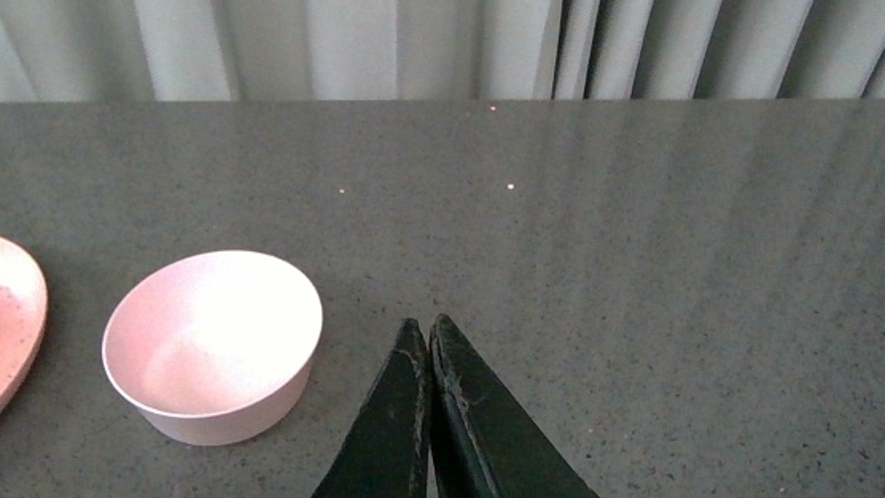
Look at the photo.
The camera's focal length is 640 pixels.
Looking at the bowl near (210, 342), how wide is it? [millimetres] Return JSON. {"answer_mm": 120}
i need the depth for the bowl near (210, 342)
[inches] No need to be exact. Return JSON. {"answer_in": 16}
